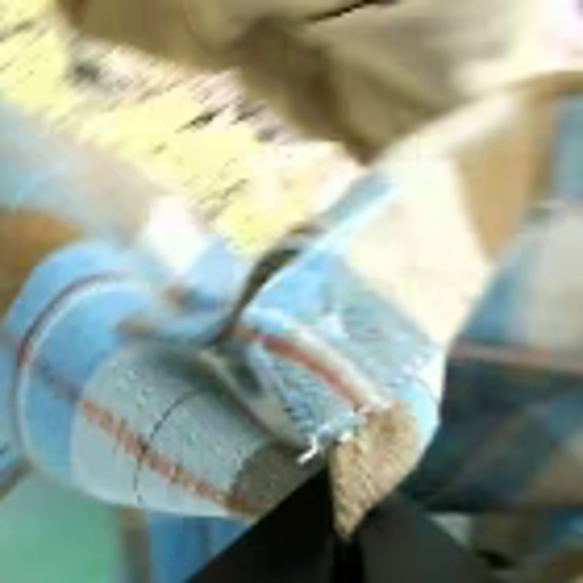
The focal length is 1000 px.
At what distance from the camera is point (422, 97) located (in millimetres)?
397

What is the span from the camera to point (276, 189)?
454mm

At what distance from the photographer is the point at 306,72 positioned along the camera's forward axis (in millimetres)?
415

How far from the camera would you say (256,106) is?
0.462 metres

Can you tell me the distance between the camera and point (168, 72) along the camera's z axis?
1.417 ft

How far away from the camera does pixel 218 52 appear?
0.410m

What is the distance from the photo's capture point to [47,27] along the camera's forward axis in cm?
40.3

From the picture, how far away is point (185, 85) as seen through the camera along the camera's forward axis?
43.7cm

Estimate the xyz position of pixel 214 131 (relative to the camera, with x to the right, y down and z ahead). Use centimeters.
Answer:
(-3.3, -7.0, 44.1)

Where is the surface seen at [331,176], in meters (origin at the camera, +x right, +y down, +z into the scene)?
(0.019, -0.054, 0.478)

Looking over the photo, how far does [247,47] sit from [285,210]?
76 millimetres

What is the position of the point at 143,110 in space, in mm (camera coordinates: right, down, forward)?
(-61, -75, 420)

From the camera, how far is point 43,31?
401 millimetres
